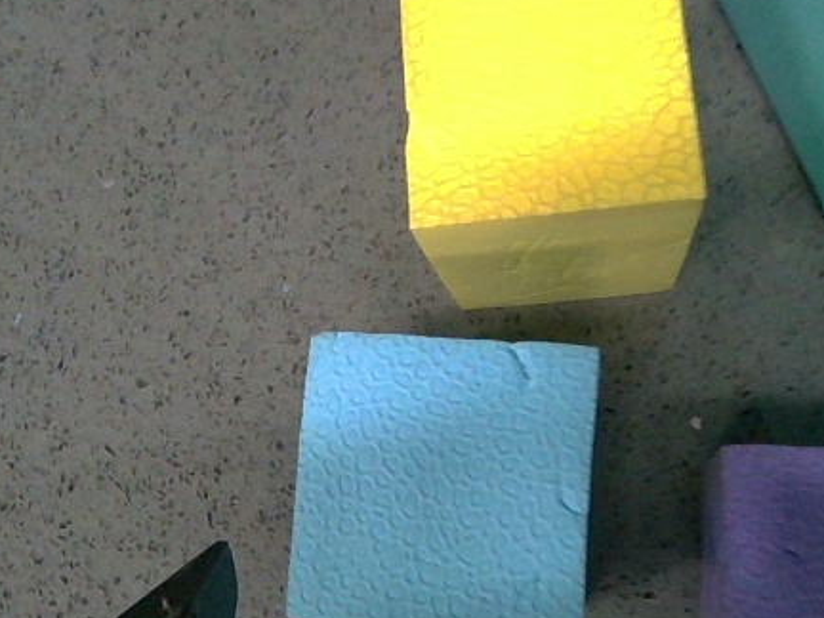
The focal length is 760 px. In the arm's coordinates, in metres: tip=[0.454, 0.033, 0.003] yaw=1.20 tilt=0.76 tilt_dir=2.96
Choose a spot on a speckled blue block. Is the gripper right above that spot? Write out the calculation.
Speckled blue block: at (447, 449)
Going straight down, the gripper lands at: (550, 563)
Offset right in the picture ≈ -0.020 m
Offset up in the picture ≈ 0.021 m
Picture right, in the arm's axes = (cos(yaw), sin(yaw)) = (cos(1.20), sin(1.20)) = (0.362, 0.932)
Picture up, in the arm's axes = (-sin(yaw), cos(yaw)) = (-0.932, 0.362)
Move = offset right · picture right + offset up · picture up = -0.020 · (0.362, 0.932) + 0.021 · (-0.932, 0.362) = (-0.027, -0.011) m
Target = tip + move = (0.454, 0.033) + (-0.027, -0.011) = (0.427, 0.022) m
Distance to move = √((-0.027)² + (-0.011)²) = 0.029 m
Lined up (within 0.02 m)? 0.029 ≥ 0.02, so no
